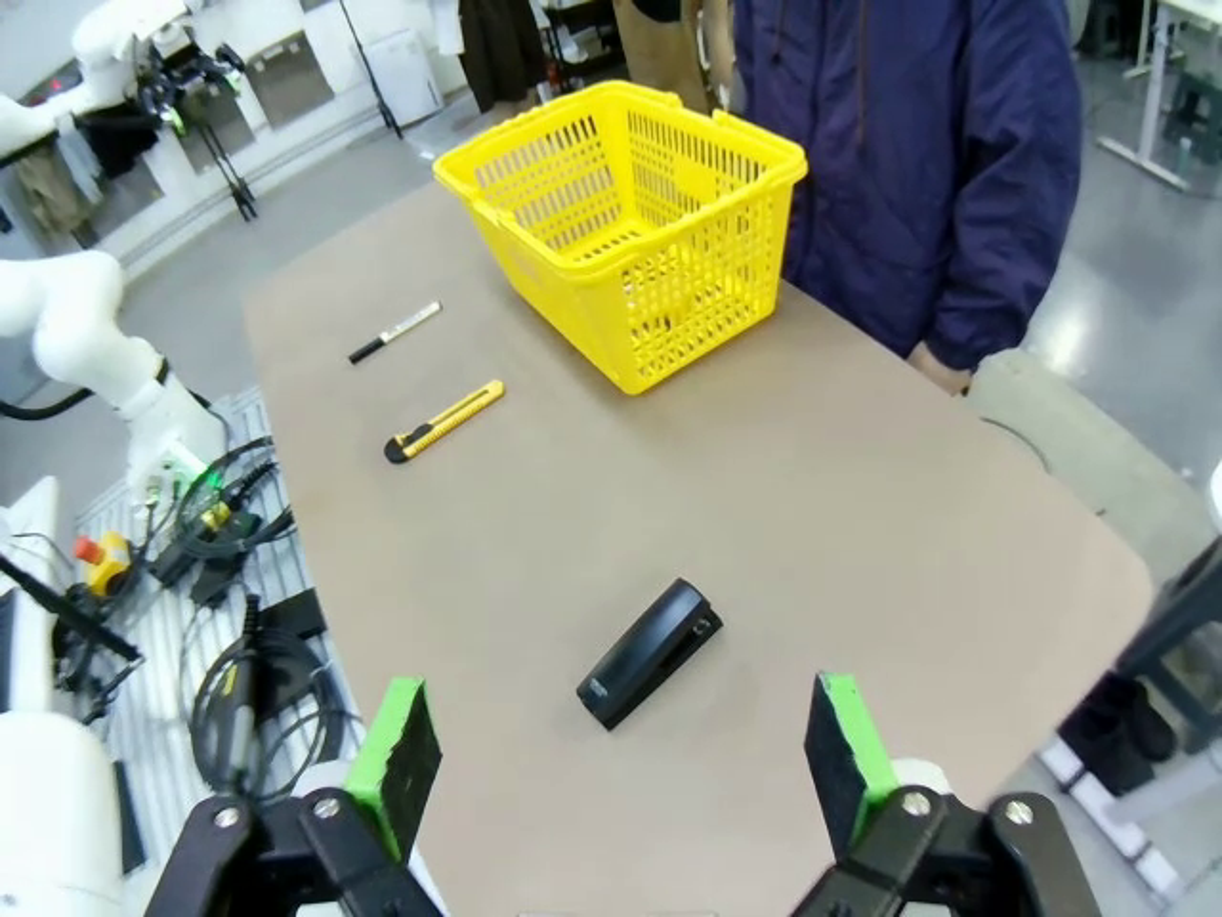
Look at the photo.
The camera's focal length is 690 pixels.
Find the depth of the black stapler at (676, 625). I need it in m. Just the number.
0.473
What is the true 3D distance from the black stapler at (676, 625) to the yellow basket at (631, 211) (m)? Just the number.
0.588
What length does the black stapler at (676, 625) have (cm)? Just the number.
11.3
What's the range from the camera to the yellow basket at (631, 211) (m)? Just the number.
0.856
